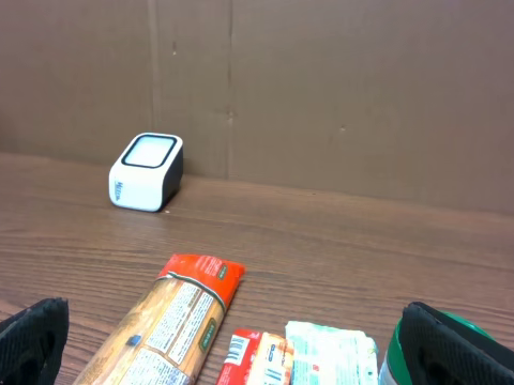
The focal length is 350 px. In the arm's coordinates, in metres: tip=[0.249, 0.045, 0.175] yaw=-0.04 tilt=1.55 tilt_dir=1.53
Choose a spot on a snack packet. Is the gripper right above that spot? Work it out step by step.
Snack packet: at (156, 347)
Where the gripper would land: below the image
Gap right in the image ~ -0.056 m
Gap up in the image ~ 0.115 m
Image right, in the arm's axes = (cos(yaw), sin(yaw)) = (cos(-0.04), sin(-0.04)) = (0.999, -0.040)
Image up, in the arm's axes = (-sin(yaw), cos(yaw)) = (0.040, 0.999)
Move = gap right * image right + gap up * image up = -0.056 * (0.999, -0.040) + 0.115 * (0.040, 0.999) = (-0.051, 0.117) m
Target = tip + move = (0.249, 0.045) + (-0.051, 0.117) = (0.198, 0.162) m
Distance to move = sqrt((-0.051)**2 + 0.117**2) = 0.128 m
Lined up (within 0.02 m)? 0.128 >= 0.02, so no
